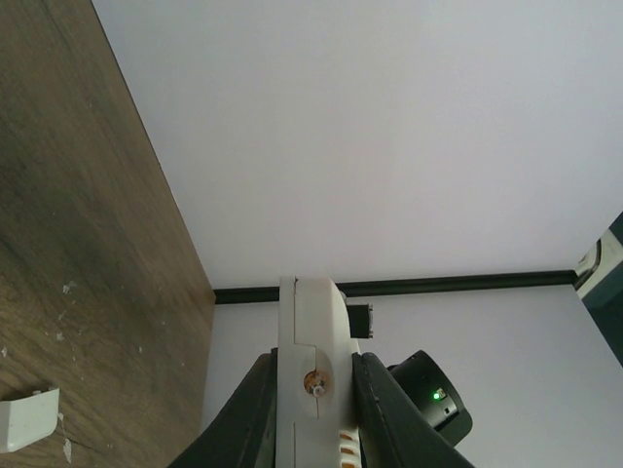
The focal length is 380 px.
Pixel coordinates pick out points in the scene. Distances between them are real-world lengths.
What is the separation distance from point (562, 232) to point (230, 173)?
759 millimetres

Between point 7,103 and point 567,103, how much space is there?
2.422ft

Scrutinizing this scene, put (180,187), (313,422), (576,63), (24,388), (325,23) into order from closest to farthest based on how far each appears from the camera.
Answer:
(313,422)
(24,388)
(325,23)
(576,63)
(180,187)

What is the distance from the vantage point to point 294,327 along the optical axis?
0.265 feet

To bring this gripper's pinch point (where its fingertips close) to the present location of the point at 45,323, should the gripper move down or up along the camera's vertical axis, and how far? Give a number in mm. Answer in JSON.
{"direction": "down", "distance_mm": 39}

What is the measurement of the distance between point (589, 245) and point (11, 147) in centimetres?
110.9

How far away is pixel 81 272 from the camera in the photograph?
38.3cm

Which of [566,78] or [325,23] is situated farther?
[566,78]

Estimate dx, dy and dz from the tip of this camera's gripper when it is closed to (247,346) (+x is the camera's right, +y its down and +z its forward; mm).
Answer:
(-160, 222, 803)

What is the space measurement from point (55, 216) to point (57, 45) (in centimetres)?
16.9

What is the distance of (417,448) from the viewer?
5.3cm

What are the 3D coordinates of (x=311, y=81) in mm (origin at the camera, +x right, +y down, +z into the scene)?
(-7, -229, 560)

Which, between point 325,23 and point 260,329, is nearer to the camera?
point 325,23

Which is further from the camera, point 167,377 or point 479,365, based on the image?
point 479,365

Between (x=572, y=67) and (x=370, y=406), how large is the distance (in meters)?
0.694

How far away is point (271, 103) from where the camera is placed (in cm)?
58.3

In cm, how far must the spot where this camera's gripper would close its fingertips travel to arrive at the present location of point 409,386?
23.7

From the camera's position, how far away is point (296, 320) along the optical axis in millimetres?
82

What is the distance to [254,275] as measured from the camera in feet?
3.022

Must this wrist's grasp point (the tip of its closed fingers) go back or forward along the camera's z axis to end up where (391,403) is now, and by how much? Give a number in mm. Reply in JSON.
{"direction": "back", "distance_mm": 30}

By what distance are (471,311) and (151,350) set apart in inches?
29.47

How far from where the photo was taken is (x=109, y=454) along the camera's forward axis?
0.411 m

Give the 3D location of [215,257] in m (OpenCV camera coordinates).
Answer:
(-0.224, 0.046, 0.856)

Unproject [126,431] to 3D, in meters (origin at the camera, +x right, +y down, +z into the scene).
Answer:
(-0.226, 0.231, 0.450)

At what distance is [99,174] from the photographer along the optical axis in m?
0.428

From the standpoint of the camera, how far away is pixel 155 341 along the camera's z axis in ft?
1.815

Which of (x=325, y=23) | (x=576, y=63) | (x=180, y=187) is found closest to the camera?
(x=325, y=23)
